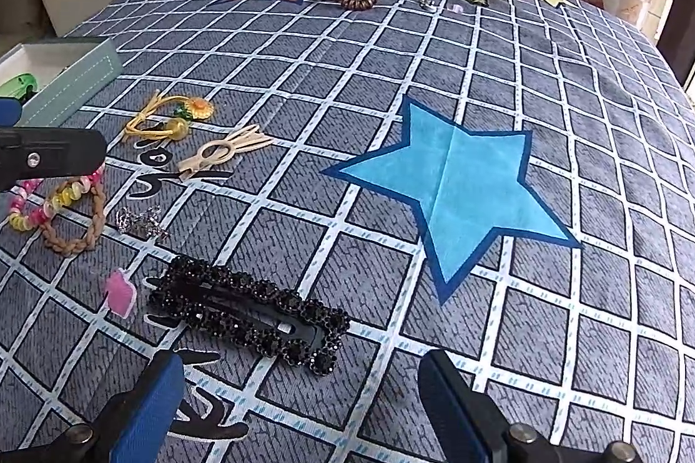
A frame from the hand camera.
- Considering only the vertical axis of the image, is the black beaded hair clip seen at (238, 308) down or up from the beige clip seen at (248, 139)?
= down
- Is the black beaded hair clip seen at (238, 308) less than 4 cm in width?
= yep
